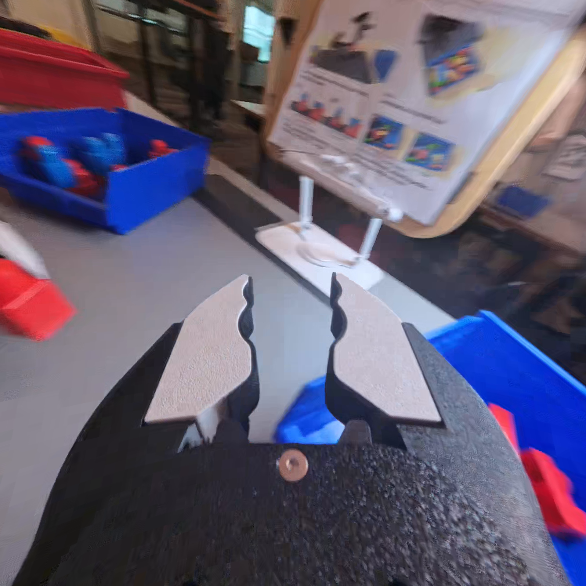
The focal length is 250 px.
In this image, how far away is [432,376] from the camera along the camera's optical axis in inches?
2.85

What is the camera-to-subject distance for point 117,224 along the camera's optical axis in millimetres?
370

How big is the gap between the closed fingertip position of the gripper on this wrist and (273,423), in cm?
17.6

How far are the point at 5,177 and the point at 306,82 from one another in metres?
0.444

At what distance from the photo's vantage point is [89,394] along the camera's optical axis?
0.742 feet

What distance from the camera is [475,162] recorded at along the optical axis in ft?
0.907

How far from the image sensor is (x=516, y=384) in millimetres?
292

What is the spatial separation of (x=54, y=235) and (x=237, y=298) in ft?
1.348

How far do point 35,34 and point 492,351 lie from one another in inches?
53.14

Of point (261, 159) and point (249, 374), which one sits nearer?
point (249, 374)

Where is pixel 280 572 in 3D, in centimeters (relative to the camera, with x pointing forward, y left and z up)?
(3.8, 0.2, -4.3)

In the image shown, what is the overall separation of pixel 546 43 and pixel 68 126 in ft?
2.230

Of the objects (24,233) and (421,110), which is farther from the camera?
(24,233)

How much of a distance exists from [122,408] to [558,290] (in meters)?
1.568

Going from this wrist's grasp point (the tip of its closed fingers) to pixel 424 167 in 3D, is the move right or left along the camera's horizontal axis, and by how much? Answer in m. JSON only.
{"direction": "right", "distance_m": 0.161}

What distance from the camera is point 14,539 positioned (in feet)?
0.521

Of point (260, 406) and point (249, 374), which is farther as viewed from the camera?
point (260, 406)

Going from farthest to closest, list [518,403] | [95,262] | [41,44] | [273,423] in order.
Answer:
[41,44] → [95,262] → [518,403] → [273,423]

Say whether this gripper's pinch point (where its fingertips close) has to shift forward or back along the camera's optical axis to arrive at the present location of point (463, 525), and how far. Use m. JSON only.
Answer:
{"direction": "back", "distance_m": 0.102}

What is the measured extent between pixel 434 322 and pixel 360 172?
28.8 centimetres

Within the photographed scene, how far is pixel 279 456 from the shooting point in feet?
0.168

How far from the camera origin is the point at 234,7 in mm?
4194

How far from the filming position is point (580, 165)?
1799 mm

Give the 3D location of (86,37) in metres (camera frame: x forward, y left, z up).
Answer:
(4.078, 3.424, 4.244)

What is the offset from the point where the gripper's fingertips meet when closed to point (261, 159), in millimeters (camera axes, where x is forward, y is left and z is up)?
(2324, 317, 1335)

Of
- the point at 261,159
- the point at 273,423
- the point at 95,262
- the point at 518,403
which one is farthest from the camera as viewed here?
the point at 261,159

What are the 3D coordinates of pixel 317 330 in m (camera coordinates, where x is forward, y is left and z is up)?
(0.353, -0.035, -0.054)
